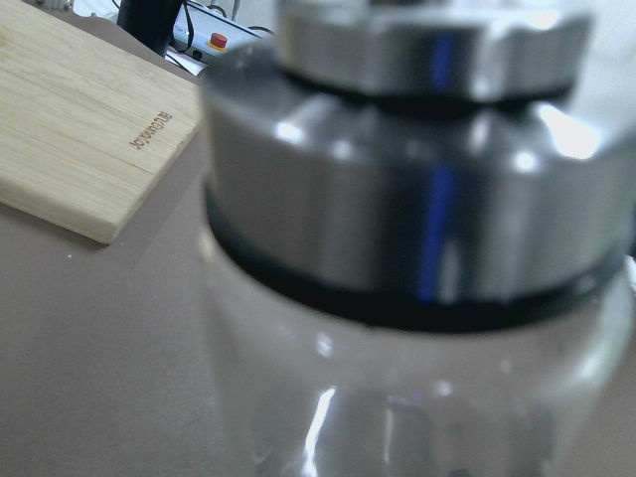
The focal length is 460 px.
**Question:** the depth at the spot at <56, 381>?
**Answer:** That's 19.9 centimeters.

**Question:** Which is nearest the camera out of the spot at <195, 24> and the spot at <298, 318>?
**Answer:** The spot at <298, 318> is nearer.

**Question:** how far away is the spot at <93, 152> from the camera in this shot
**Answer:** The depth is 30.2 centimeters.

